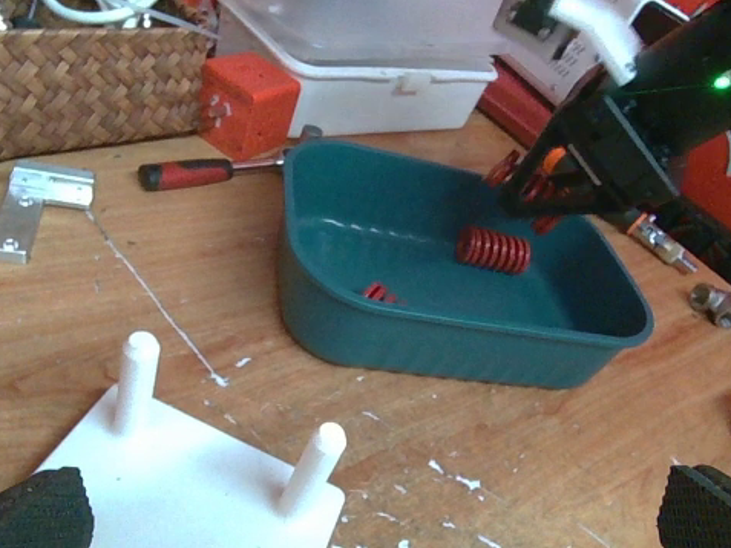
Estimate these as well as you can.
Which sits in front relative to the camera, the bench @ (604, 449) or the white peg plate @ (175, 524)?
That would be the white peg plate.
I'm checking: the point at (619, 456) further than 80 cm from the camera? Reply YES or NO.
NO.
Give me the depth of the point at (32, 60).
About 13.7 in.
